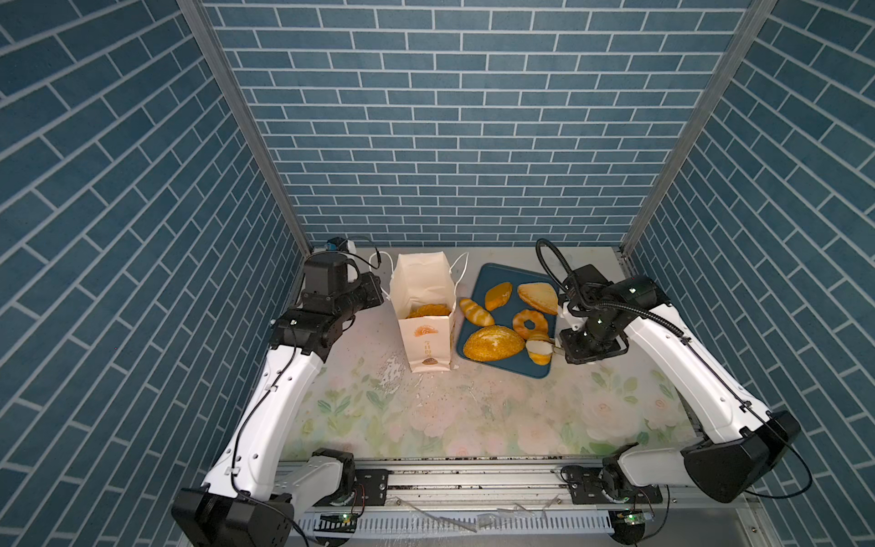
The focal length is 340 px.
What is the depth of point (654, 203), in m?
1.12
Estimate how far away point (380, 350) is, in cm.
98.2
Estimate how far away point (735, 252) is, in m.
0.80
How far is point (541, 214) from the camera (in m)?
1.17
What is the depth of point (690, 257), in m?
0.95
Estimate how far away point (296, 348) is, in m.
0.46
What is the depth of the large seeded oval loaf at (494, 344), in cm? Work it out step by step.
Opposite edges: (494, 326), (494, 361)
True span ≈ 9.6 cm
Span in the image = 361 - 326 = 35 px
Distance from the camera = focal length · true span / span in the image = 340 · 9.6 / 35 = 93.3 cm
